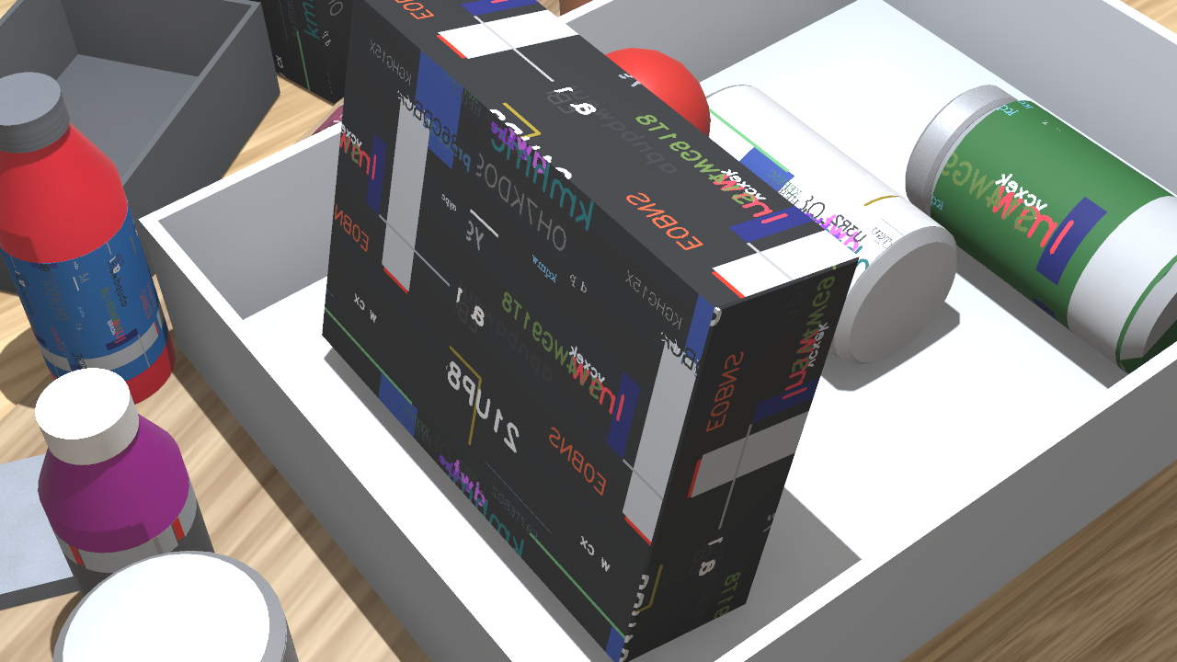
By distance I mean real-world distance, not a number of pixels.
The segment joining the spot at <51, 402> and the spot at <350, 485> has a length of 104 millimeters.
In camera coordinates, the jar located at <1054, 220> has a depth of 672 millimeters.
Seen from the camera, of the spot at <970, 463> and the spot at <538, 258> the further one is the spot at <970, 463>.
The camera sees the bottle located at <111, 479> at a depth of 552 millimeters.
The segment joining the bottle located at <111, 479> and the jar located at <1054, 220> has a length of 370 millimeters.
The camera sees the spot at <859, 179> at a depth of 682 millimeters.
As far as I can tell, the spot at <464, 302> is 604 millimeters from the camera.
